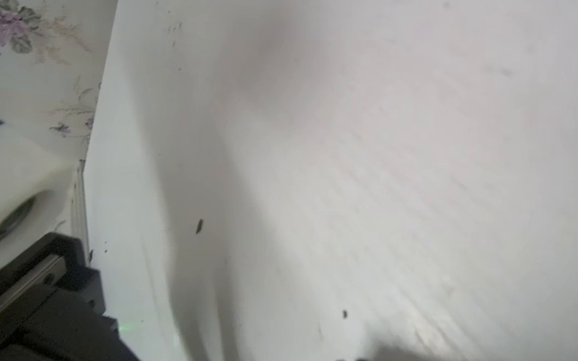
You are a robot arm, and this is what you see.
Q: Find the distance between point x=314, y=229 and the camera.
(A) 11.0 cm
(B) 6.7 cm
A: A
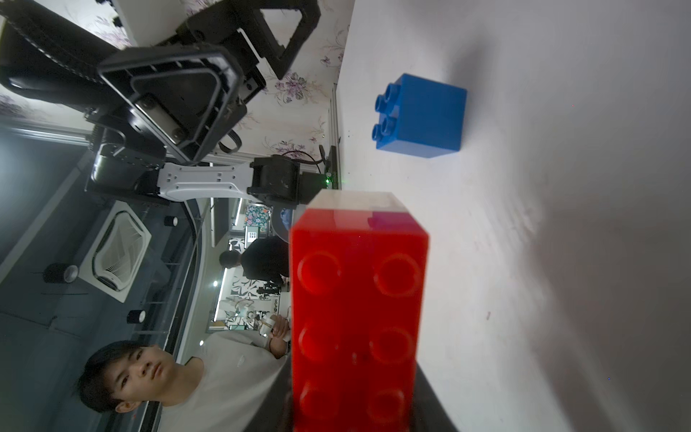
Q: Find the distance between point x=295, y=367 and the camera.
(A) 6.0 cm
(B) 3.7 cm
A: A
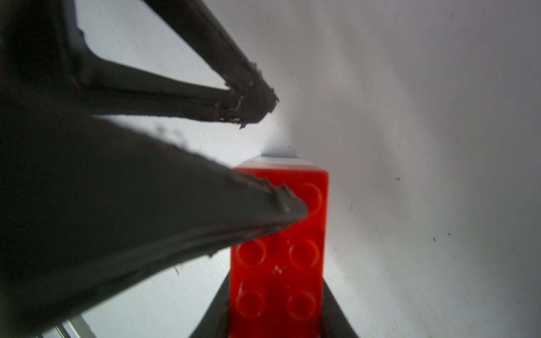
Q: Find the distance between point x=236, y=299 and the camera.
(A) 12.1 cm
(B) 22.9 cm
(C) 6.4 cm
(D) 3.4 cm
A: C
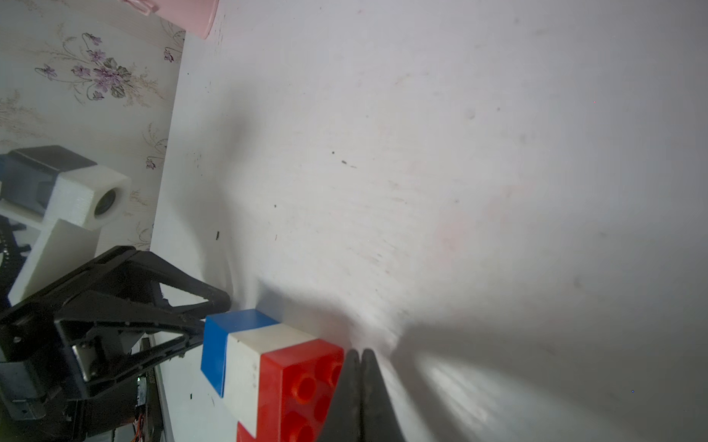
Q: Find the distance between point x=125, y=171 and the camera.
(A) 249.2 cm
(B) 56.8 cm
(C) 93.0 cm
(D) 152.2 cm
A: B
